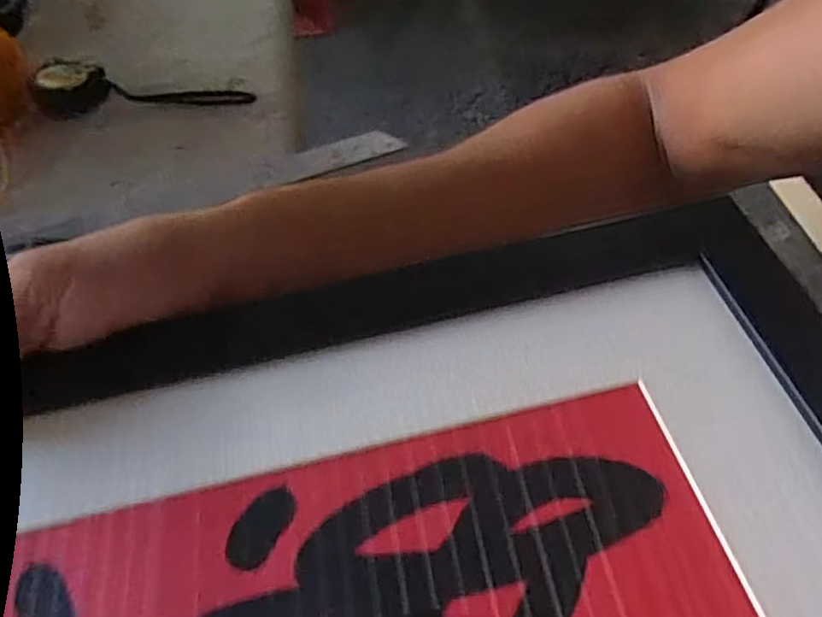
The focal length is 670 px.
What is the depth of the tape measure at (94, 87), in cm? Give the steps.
Edges: (31, 94), (256, 95)
Real size ≈ 25.9 cm
Size in the image = √((256 - 31)² + (95 - 94)²) = 225 px
Distance = focal length · real size / size in the image = 670 · 25.9 / 225 = 77.1 cm
